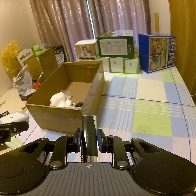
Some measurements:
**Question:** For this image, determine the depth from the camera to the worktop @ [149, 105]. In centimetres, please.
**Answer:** About 43.7 cm from the camera.

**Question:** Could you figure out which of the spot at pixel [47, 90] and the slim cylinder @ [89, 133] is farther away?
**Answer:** The spot at pixel [47, 90] is the more distant one.

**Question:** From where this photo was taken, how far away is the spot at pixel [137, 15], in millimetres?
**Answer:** Around 1166 mm.

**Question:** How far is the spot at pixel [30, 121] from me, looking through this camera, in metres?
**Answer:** It's about 0.437 m away.

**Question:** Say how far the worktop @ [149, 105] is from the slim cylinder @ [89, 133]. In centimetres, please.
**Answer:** Around 37.6 cm.

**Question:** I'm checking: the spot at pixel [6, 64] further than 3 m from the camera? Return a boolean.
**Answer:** False

